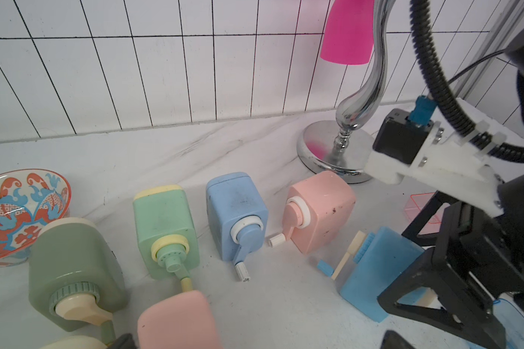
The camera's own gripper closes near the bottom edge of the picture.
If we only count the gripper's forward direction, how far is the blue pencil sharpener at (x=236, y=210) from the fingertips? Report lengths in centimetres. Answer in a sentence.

The axial distance from the jaws to the blue pencil sharpener at (x=236, y=210) is 15.6 cm.

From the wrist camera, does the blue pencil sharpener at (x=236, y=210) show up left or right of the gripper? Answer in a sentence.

Compared with the jaws, the blue pencil sharpener at (x=236, y=210) is off to the left.

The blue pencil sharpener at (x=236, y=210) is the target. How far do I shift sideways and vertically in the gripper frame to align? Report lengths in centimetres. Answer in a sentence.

The alignment correction needed for the blue pencil sharpener at (x=236, y=210) in the gripper frame is 1.1 cm to the left and 3.4 cm down.

